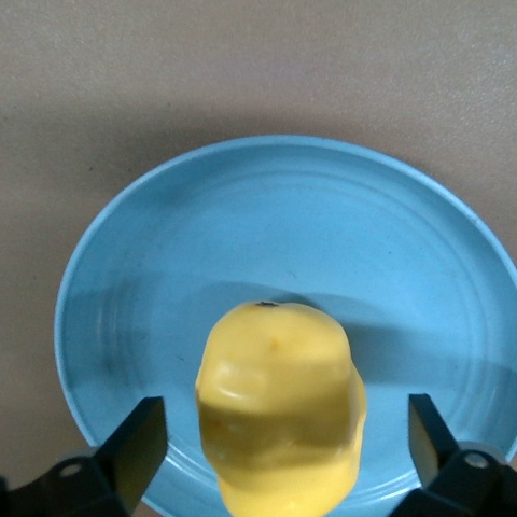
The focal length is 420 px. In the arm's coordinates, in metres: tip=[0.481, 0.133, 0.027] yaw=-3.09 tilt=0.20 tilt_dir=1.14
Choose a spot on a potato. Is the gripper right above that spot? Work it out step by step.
Potato: pixel (282, 410)
Where the gripper would land: (288, 411)
Error right in the image ≈ 0.001 m
Error up in the image ≈ 0.011 m
Image right, in the arm's axes = (cos(yaw), sin(yaw)) = (cos(-3.09), sin(-3.09)) = (-0.999, -0.052)
Image up, in the arm's axes = (-sin(yaw), cos(yaw)) = (0.052, -0.999)
Move = error right × image right + error up × image up = 0.001 × (-0.999, -0.052) + 0.011 × (0.052, -0.999) = (0.000, -0.011) m
New position = tip + move = (0.481, 0.133) + (0.000, -0.011) = (0.481, 0.122) m
Distance to move = √(0.000² + (-0.011)²) = 0.011 m
Lined up (within 0.02 m)? 0.011 < 0.02, so yes
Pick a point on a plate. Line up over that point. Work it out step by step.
Plate: pixel (400, 247)
Where the gripper would land: (288, 411)
Error right in the image ≈ 0.043 m
Error up in the image ≈ 0.060 m
Image right, in the arm's axes = (cos(yaw), sin(yaw)) = (cos(-3.09), sin(-3.09)) = (-0.999, -0.052)
Image up, in the arm's axes = (-sin(yaw), cos(yaw)) = (0.052, -0.999)
Move = error right × image right + error up × image up = 0.043 × (-0.999, -0.052) + 0.060 × (0.052, -0.999) = (-0.040, -0.062) m
New position = tip + move = (0.481, 0.133) + (-0.040, -0.062) = (0.441, 0.071) m
Distance to move = √((-0.040)² + (-0.062)²) = 0.074 m
Lined up to begin with (within 0.02 m)? 0.074 ≥ 0.02, so no
